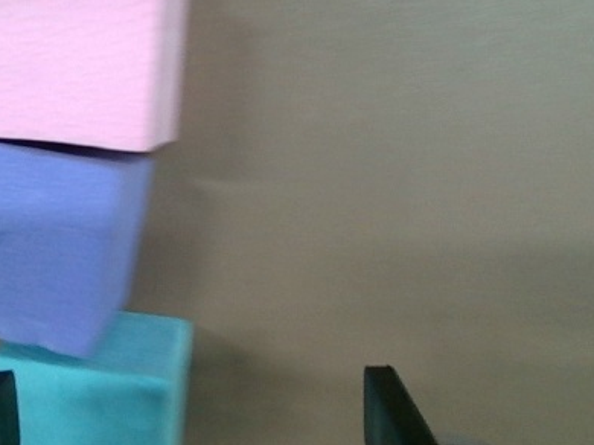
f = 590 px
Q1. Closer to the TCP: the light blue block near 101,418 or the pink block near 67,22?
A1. light blue block

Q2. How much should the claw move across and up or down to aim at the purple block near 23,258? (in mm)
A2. 50 to the left, 30 up

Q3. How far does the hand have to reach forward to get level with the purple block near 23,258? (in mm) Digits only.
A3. 11

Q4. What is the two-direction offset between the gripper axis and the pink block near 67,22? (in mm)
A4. 35 to the left, 98 up

